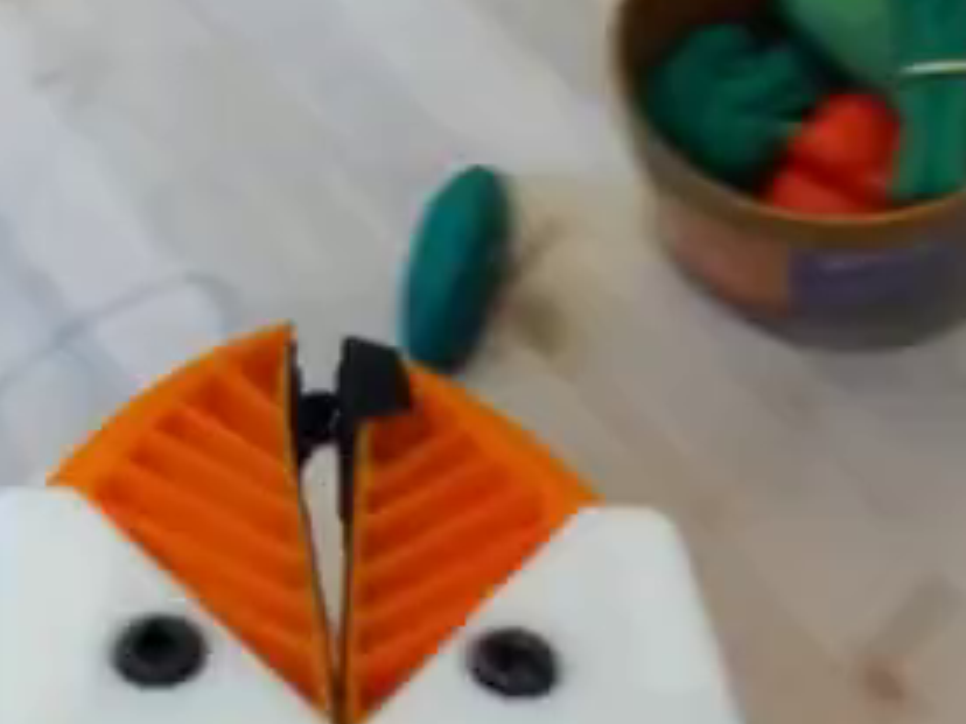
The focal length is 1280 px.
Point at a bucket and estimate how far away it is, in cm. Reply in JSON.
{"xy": [824, 278], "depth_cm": 42.2}
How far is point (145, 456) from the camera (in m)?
0.185
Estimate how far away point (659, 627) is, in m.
0.163
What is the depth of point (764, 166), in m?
0.447
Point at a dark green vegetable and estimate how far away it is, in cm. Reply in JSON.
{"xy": [456, 260], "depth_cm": 48.9}
